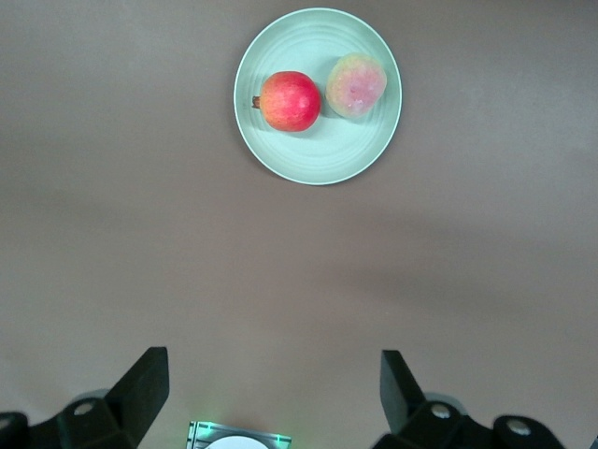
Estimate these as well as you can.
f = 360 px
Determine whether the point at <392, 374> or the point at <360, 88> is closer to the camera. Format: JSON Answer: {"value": "point at <392, 374>"}
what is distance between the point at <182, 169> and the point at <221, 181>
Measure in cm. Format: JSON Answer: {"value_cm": 6.0}
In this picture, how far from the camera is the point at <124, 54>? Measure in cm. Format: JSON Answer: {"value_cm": 49.0}
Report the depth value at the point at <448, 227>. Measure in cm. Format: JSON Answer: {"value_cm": 56.2}
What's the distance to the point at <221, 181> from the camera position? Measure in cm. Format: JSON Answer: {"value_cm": 54.2}
